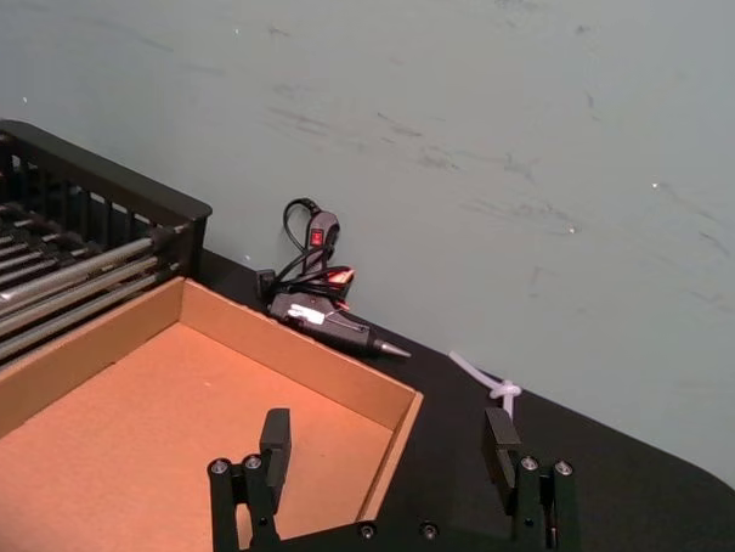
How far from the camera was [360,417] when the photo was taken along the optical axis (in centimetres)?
34.4

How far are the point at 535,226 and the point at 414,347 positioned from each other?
0.500 feet

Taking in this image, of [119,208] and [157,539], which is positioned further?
[119,208]

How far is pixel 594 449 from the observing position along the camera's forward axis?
1.264 ft

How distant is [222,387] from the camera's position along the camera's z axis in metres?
0.331

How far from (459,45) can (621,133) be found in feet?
0.427

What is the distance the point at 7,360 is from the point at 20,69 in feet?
1.285

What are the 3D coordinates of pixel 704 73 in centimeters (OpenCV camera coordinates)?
(21.6, -13.0, 30.3)

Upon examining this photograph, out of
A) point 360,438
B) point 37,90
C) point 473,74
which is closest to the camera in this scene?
point 360,438

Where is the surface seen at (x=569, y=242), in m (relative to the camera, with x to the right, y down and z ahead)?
(0.156, -0.026, 0.368)

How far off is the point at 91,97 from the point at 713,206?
1.817 feet

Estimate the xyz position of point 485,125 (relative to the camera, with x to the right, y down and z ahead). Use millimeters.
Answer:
(89, -113, 359)

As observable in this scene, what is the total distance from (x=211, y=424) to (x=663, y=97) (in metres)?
0.364

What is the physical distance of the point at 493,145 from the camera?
0.362 meters

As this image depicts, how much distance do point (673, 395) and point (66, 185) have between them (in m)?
0.522

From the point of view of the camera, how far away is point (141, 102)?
459mm

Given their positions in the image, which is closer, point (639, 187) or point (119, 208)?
point (639, 187)

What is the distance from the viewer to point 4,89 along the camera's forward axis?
0.516 metres

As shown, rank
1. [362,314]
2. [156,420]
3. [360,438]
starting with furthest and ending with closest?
[362,314] → [360,438] → [156,420]

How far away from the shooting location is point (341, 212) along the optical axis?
1.393ft

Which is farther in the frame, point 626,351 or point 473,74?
point 626,351

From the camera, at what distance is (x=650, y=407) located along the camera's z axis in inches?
15.59

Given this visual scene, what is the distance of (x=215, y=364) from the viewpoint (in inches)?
13.74
